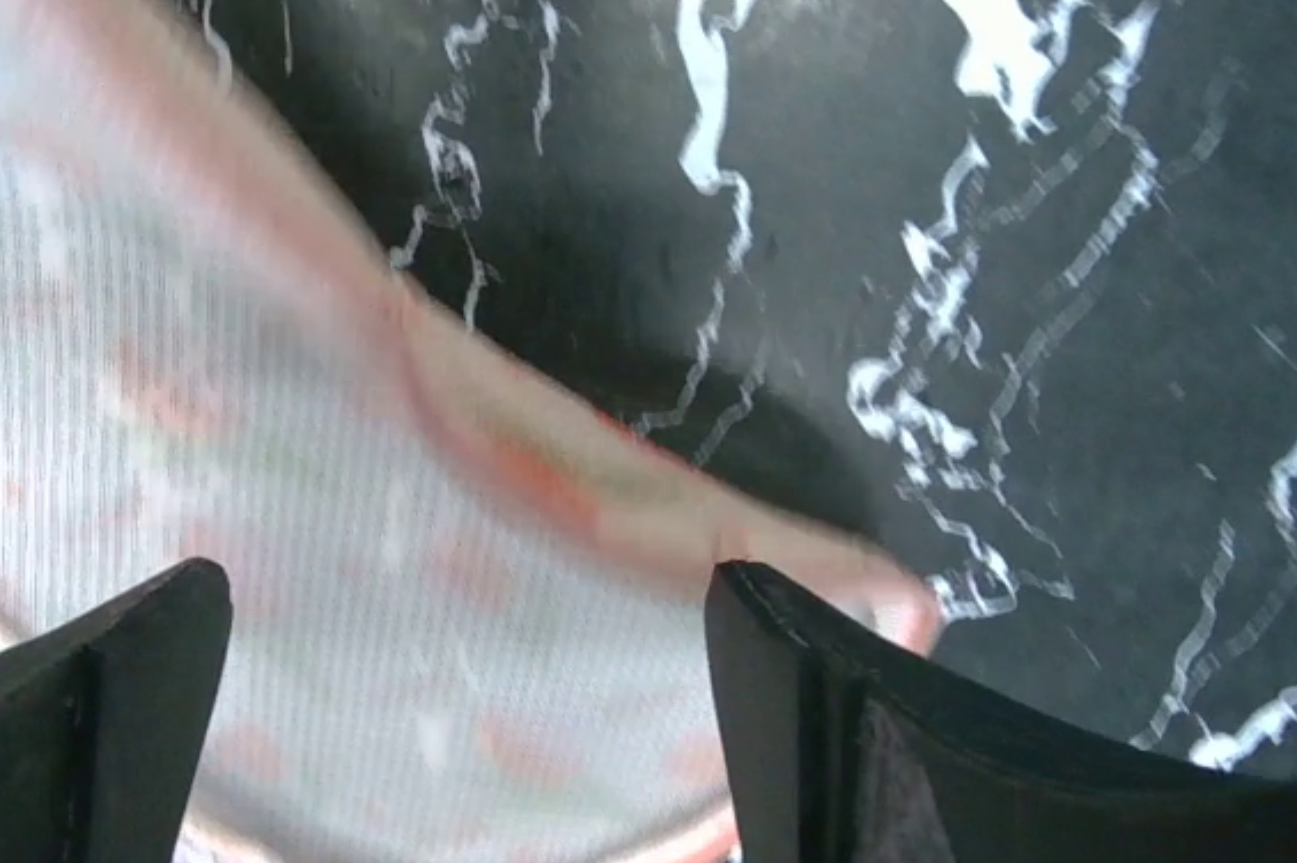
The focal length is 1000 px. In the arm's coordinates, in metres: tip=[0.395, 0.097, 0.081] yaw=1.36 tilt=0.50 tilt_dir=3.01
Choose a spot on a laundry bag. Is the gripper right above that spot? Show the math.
Laundry bag: at (8, 327)
Where the gripper would land: (487, 432)
Offset right in the picture: about -0.097 m
Offset up in the picture: about 0.023 m
Picture right, in the arm's axes = (cos(yaw), sin(yaw)) = (cos(1.36), sin(1.36)) = (0.209, 0.978)
Picture up, in the arm's axes = (-sin(yaw), cos(yaw)) = (-0.978, 0.209)
Move = offset right * picture right + offset up * picture up = -0.097 * (0.209, 0.978) + 0.023 * (-0.978, 0.209) = (-0.043, -0.090) m
Target = tip + move = (0.395, 0.097) + (-0.043, -0.090) = (0.352, 0.007) m
Length of the move = sqrt((-0.043)^2 + (-0.090)^2) = 0.100 m
Lined up (within 0.02 m)? 0.100 >= 0.02, so no
